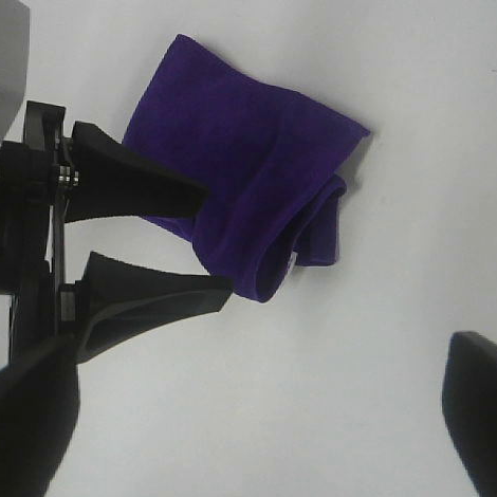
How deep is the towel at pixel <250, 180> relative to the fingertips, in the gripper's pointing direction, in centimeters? ~27.5 centimeters
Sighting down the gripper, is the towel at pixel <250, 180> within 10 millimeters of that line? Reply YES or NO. NO
